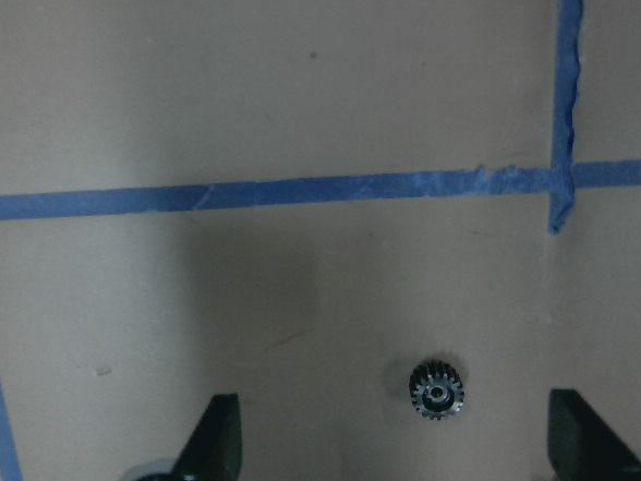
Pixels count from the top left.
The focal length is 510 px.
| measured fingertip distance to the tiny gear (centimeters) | 5.6 |
